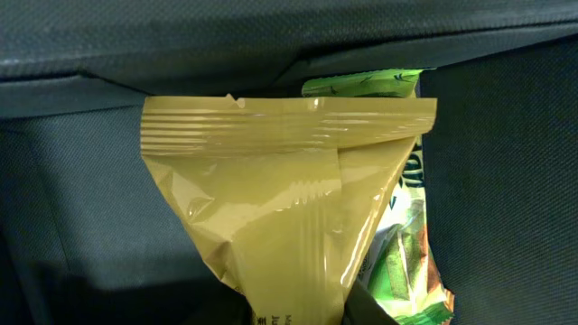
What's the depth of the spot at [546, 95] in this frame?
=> Around 0.087 meters.
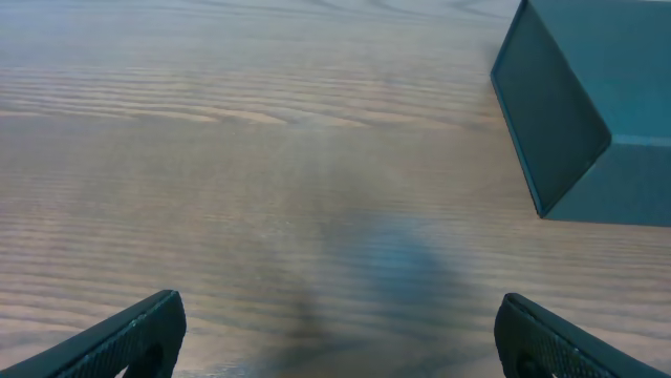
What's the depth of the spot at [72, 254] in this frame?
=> Around 0.224 meters.
